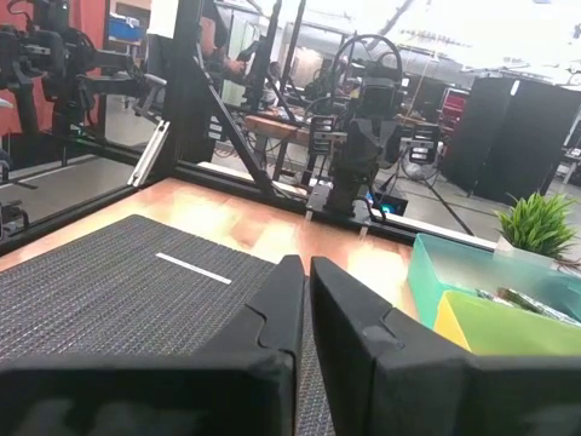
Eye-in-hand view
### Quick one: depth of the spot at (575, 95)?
4.34m

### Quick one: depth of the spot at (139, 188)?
0.68m

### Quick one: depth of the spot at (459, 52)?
4.46m

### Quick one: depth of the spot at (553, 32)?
4.22m

